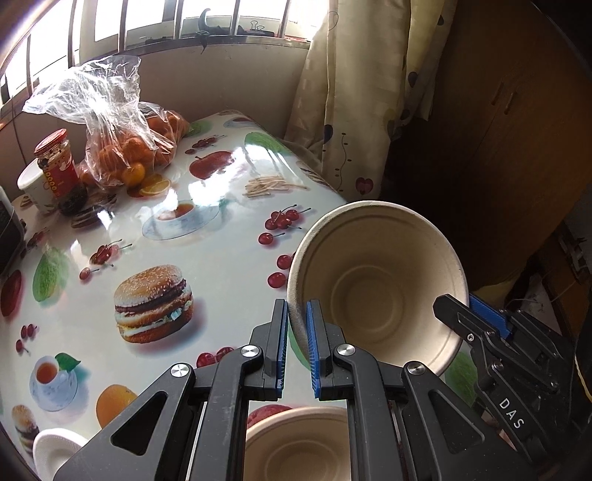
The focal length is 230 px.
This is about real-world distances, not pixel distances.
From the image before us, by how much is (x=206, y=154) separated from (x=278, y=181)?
0.154 metres

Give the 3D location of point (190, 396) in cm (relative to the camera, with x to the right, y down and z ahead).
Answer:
(-3.6, 5.2, 6.1)

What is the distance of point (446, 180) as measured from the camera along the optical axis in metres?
0.685

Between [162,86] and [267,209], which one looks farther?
[162,86]

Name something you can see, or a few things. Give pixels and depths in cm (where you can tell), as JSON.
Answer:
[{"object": "white cup", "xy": [31, 188]}, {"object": "printed tablecloth", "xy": [207, 266], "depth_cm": 23.8}, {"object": "red-lidded jar", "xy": [60, 167]}, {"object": "white plate", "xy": [51, 447]}, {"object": "beige paper bowl", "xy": [373, 285], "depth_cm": 17.3}]

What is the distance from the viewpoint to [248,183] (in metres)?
0.328

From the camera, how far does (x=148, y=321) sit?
0.185 meters

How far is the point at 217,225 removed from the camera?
274mm

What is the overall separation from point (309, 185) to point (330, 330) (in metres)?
0.277

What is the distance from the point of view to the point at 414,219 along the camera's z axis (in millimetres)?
151

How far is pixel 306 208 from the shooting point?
0.311 metres

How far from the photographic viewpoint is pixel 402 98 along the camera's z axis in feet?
1.262

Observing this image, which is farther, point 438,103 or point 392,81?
point 438,103

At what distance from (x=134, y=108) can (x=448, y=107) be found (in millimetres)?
918

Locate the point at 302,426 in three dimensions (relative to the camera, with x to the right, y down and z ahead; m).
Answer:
(0.006, 0.129, 0.128)

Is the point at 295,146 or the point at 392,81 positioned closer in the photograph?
the point at 392,81

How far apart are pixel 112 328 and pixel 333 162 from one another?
0.488 meters

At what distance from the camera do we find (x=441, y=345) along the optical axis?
0.123m
